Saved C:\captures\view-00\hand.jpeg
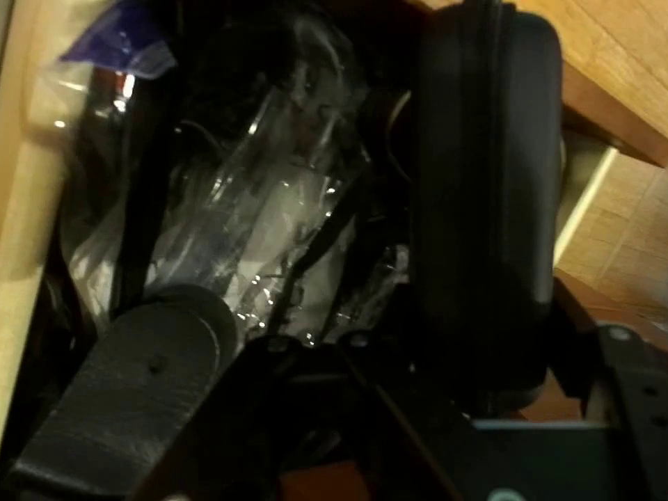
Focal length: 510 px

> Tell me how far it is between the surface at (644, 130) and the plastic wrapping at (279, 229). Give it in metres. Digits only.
0.207
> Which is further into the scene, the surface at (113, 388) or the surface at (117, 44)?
surface at (113, 388)
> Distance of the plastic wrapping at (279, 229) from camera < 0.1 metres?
No.
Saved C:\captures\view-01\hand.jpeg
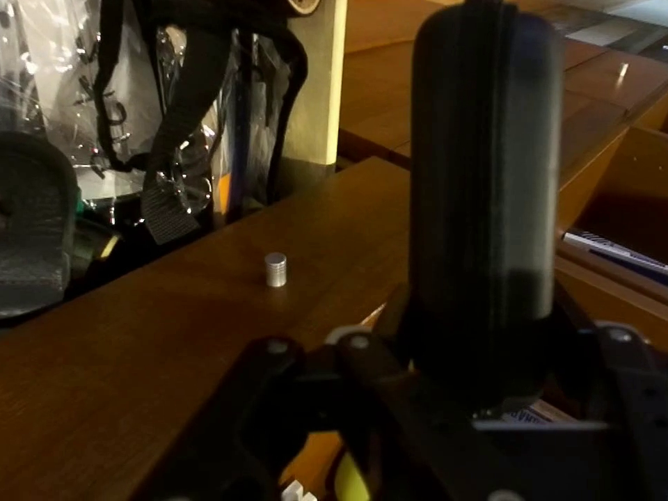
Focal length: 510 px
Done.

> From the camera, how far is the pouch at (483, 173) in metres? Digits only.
0.129
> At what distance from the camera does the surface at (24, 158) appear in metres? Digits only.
0.263
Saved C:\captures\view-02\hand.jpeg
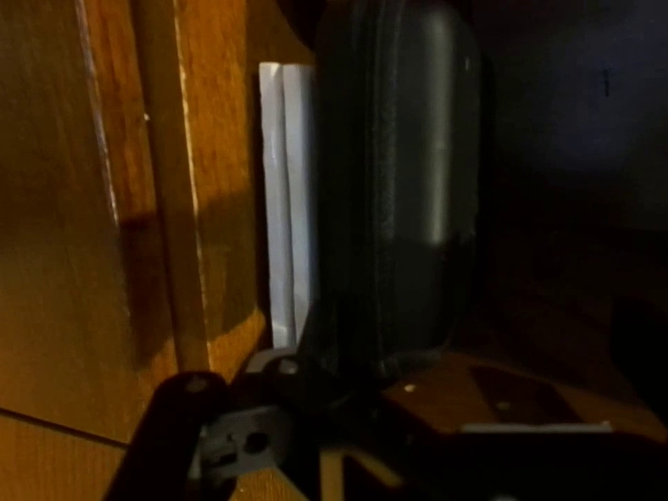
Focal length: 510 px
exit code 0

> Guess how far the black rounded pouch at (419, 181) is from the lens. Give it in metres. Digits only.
0.146
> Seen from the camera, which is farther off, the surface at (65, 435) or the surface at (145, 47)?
surface at (65, 435)
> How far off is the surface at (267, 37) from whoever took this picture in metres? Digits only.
0.175
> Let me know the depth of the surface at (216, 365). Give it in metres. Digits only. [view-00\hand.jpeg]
0.231
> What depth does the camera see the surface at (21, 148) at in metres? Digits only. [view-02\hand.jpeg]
0.153
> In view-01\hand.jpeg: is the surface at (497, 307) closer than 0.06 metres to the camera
No.
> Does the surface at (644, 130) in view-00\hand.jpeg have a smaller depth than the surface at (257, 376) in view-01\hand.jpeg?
No.
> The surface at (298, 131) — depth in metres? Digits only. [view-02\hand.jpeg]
0.170
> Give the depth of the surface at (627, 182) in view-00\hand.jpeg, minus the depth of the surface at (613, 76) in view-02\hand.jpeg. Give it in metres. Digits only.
1.558
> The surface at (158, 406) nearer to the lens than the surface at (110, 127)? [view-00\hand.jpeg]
No.
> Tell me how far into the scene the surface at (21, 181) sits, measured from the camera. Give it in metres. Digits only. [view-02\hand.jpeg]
0.156
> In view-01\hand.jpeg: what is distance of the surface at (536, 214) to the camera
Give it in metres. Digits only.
0.133
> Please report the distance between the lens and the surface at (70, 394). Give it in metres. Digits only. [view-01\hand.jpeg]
0.230
